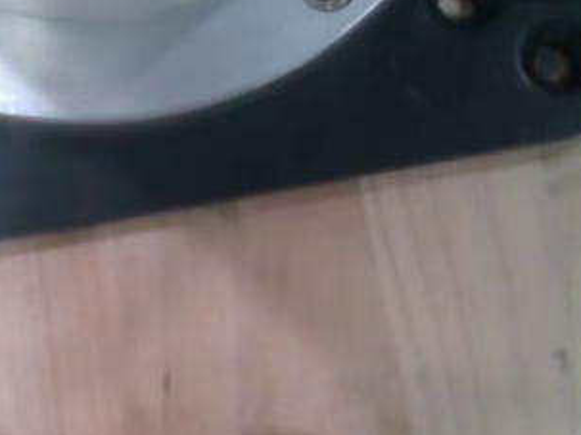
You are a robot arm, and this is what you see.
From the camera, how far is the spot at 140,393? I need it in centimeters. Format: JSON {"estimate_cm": 17.4}
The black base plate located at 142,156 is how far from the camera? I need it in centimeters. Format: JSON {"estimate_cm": 17.4}
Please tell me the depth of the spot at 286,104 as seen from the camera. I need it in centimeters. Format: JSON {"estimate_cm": 17.5}
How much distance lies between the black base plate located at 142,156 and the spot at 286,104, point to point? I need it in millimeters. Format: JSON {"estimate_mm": 23}
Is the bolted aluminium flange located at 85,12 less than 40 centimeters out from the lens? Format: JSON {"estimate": true}
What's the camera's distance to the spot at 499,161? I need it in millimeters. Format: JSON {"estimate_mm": 182}
